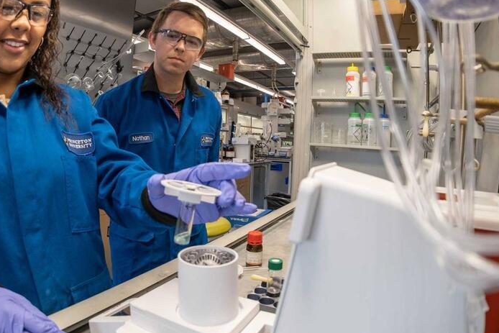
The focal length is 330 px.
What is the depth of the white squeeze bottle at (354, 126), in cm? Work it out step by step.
Opposite edges: (354, 112), (354, 143)
Real size ≈ 25.3 cm
Apparent size = 143 - 112 = 31 px
Distance = focal length * real size / apparent size = 330 * 25.3 / 31 = 269.3 cm
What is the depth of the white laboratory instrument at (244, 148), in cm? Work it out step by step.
Opposite edges: (244, 135), (244, 162)
Real size ≈ 31.0 cm
Apparent size = 162 - 135 = 27 px
Distance = focal length * real size / apparent size = 330 * 31.0 / 27 = 378.9 cm
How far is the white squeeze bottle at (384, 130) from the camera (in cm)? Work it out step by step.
Opposite edges: (386, 113), (386, 145)
Real size ≈ 21.3 cm
Apparent size = 145 - 113 = 32 px
Distance = focal length * real size / apparent size = 330 * 21.3 / 32 = 219.7 cm
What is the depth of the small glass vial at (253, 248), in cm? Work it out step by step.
Opposite edges: (254, 230), (254, 266)
Real size ≈ 13.2 cm
Apparent size = 266 - 230 = 36 px
Distance = focal length * real size / apparent size = 330 * 13.2 / 36 = 121.0 cm
